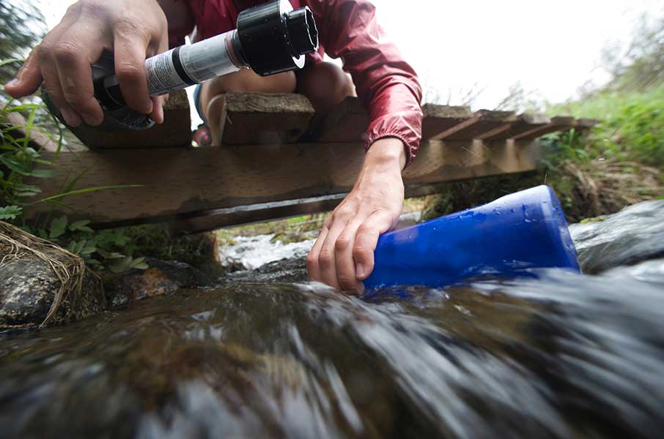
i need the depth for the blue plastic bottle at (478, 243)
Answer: Estimated at 389 mm.
